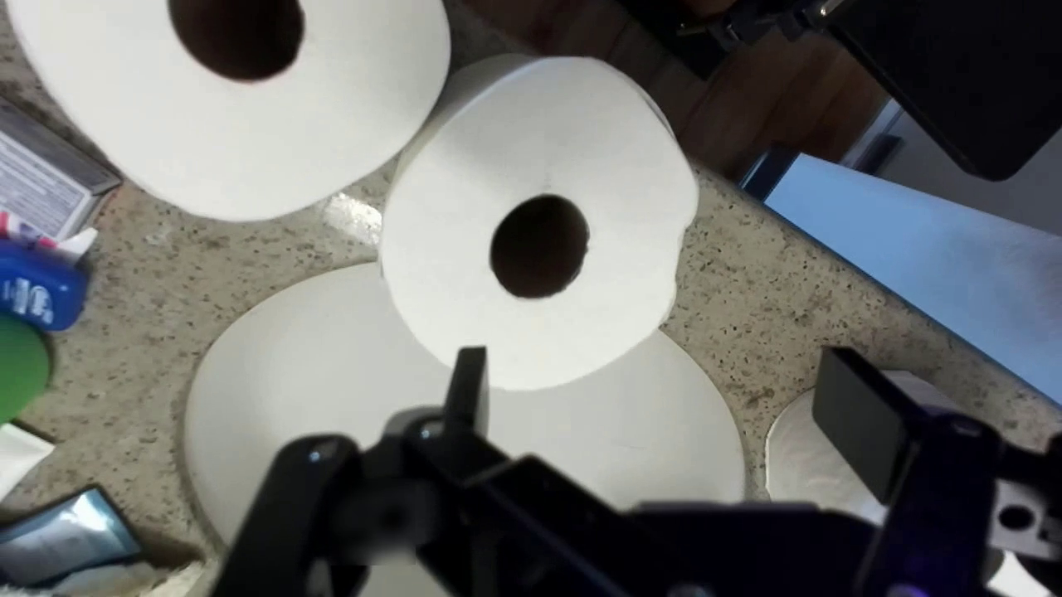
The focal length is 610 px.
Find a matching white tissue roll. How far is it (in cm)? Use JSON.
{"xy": [548, 175], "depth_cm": 23.0}
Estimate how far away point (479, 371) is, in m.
0.141
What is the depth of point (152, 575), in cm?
39.3
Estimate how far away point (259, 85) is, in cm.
21.0
